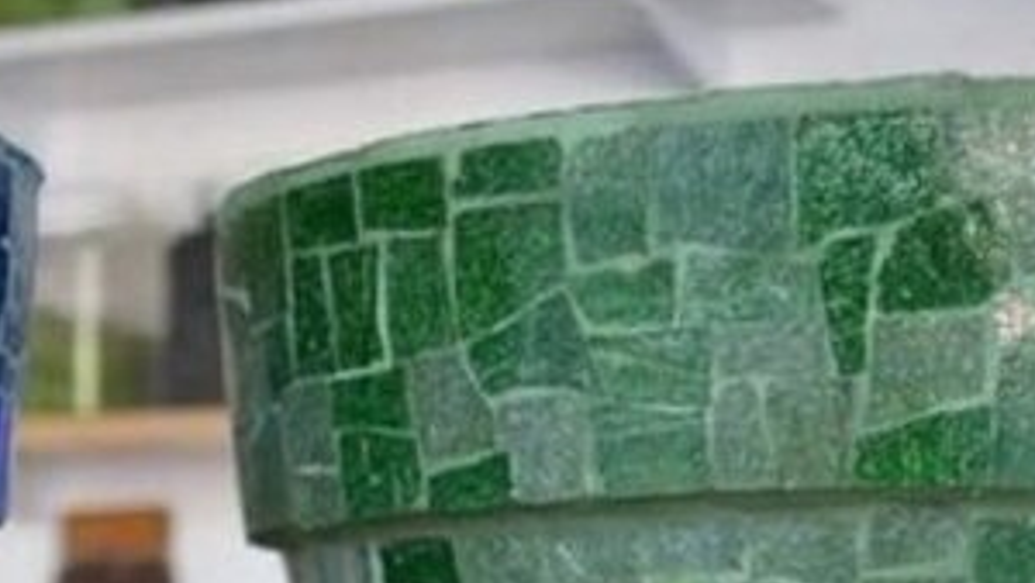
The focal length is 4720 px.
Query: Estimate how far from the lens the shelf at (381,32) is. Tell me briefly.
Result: The range from the camera to the shelf at (381,32) is 2.14 meters.
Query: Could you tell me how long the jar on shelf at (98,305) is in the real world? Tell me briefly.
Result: The estimated length of the jar on shelf at (98,305) is 0.11 meters.
